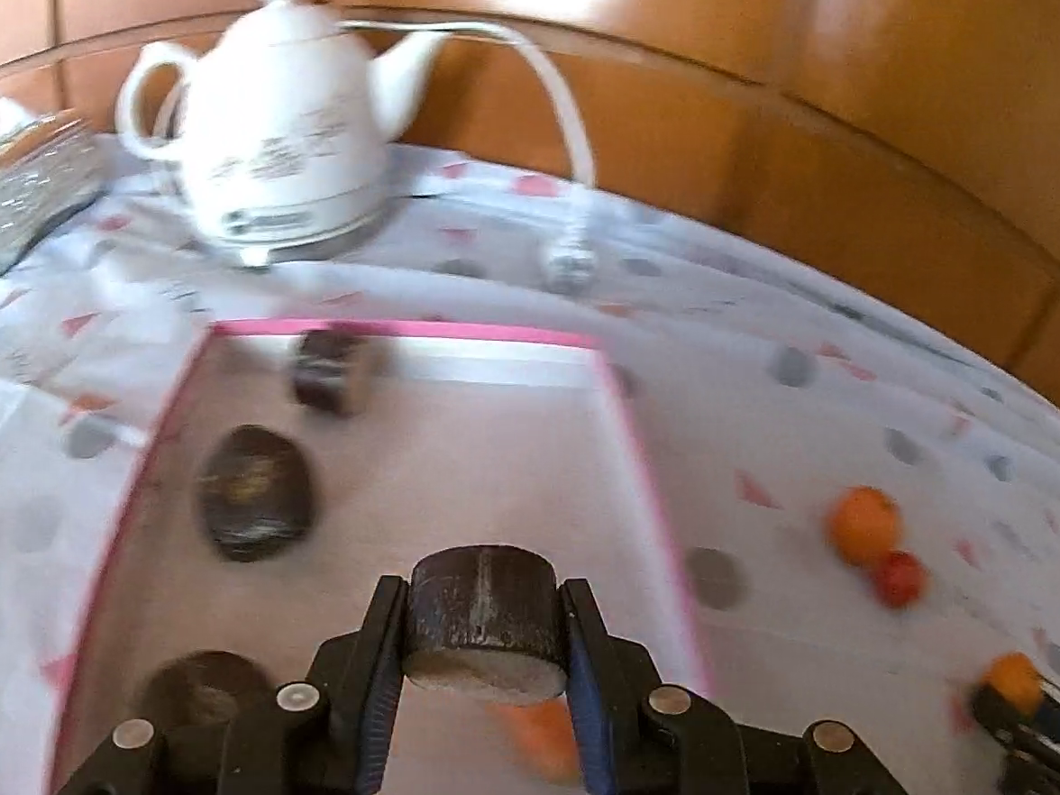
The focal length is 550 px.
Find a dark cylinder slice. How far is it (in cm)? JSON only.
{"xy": [485, 619], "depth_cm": 9.7}
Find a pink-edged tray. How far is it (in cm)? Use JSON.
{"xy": [642, 487], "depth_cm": 19.8}
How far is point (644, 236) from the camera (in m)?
0.404
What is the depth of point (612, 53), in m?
0.346
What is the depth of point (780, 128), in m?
0.347
